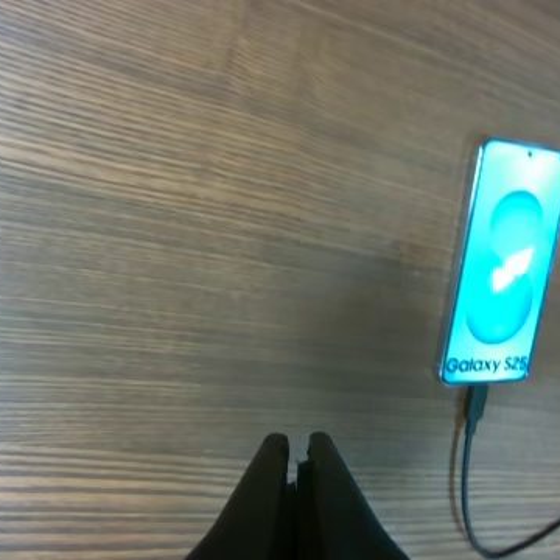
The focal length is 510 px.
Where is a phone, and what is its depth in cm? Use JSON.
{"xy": [523, 171], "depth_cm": 28.7}
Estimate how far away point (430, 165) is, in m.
0.272
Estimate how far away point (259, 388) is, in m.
0.263
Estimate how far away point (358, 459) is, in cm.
29.9
